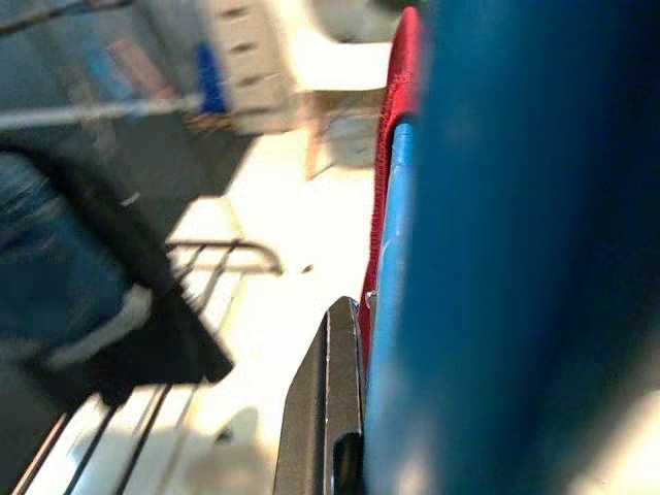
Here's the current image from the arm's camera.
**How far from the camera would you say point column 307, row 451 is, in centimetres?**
7.5 centimetres, roughly.

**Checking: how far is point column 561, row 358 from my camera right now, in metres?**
Roughly 0.069 metres.

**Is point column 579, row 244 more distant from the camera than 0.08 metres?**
nope

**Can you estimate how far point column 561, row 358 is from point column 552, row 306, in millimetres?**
roughly 10 millimetres

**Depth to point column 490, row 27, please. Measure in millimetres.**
60 millimetres, roughly.

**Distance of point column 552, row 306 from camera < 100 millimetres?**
yep

